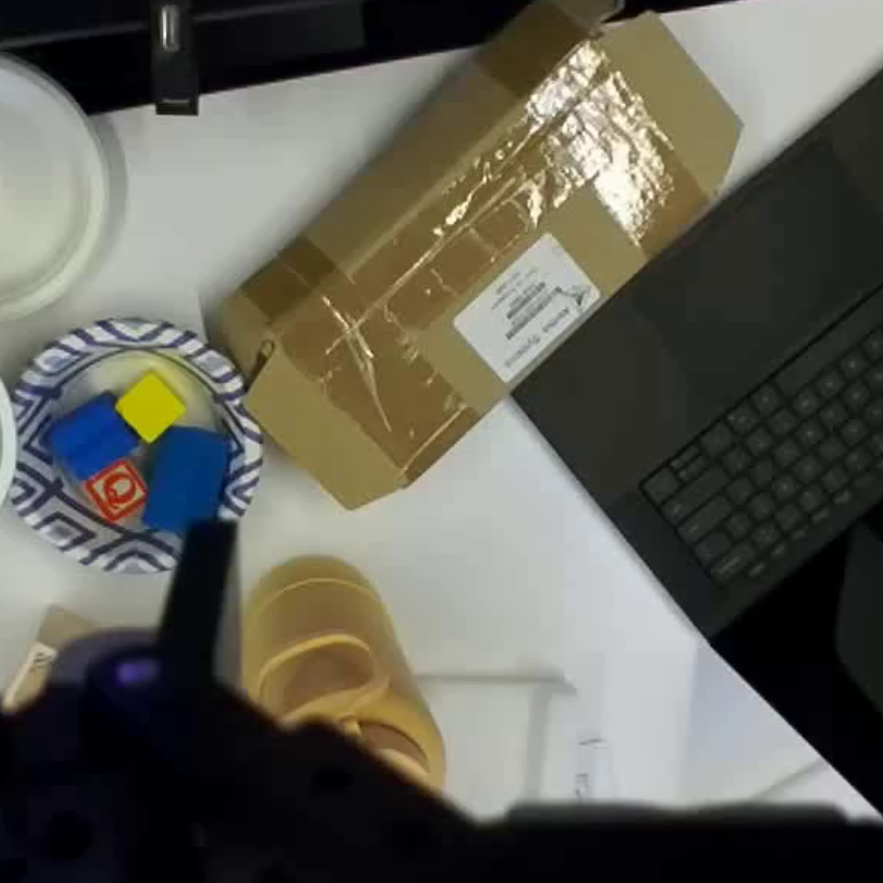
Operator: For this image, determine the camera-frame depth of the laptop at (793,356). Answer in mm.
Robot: Around 717 mm.
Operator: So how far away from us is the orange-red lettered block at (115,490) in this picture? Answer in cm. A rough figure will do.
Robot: Somewhere near 66 cm.
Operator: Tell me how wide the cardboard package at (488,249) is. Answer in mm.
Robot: Approximately 156 mm.
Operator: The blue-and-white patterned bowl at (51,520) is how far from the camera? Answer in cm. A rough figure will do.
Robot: I'd estimate 66 cm.
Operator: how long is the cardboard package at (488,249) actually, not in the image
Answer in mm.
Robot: It's 315 mm long.
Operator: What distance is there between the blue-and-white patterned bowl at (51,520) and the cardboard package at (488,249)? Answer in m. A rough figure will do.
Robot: 0.30 m
